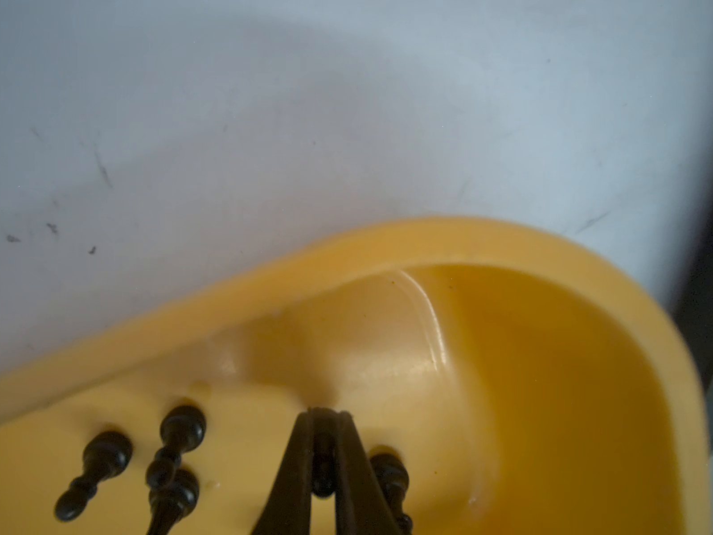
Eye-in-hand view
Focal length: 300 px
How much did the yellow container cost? Can't tell from the photo
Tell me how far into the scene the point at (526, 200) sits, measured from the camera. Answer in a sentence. Relative to the camera, the point at (526, 200) sits at a depth of 0.113 m.
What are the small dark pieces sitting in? A yellow container
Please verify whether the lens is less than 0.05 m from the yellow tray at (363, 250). Yes
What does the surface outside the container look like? Pale and whitish, with dark scuff marks
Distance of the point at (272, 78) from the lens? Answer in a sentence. The distance from the camera to the point at (272, 78) comes out to 0.089 m.
